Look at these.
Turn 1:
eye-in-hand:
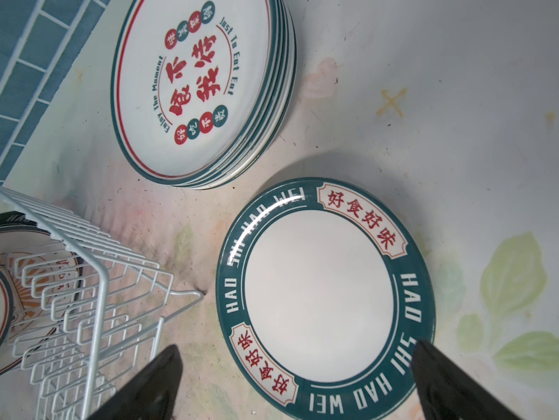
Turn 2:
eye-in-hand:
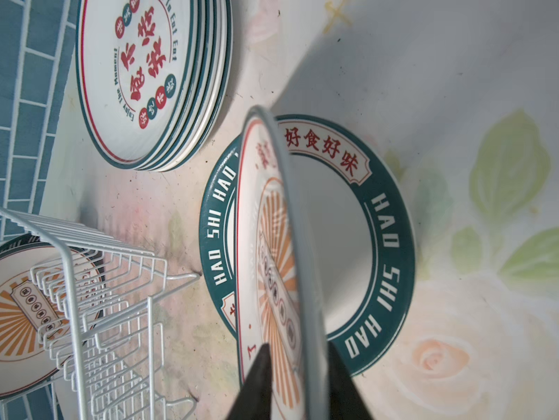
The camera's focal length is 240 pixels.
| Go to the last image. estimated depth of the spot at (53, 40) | 43.6 centimetres. |
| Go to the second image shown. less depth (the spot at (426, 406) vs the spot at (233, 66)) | The spot at (426, 406). |
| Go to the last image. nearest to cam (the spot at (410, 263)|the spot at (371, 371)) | The spot at (410, 263). |
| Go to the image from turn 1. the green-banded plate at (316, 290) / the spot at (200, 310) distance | 14.6 centimetres. |
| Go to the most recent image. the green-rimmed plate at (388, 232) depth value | 13.4 centimetres. |
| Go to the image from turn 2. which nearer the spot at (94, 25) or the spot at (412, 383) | The spot at (412, 383). |
